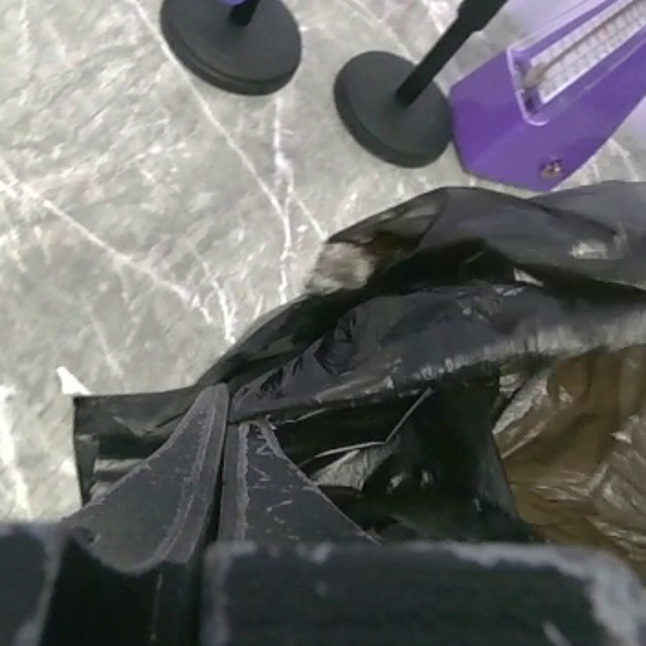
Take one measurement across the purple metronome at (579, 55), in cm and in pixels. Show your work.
Actual size ≈ 9.4 cm
Opposite edges: (556, 20), (622, 120)
Size in pixels = √((622 - 556)² + (120 - 20)²) = 120 px
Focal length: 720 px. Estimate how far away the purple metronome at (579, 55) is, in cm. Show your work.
Depth = focal length · actual size / size in pixels = 720 · 9.4 / 120 = 56.4 cm
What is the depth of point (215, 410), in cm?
12.9
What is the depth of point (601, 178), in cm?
69.6
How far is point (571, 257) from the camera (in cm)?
16.1
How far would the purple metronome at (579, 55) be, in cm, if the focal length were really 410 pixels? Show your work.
Depth = focal length · actual size / size in pixels = 410 · 9.4 / 120 = 32.1 cm
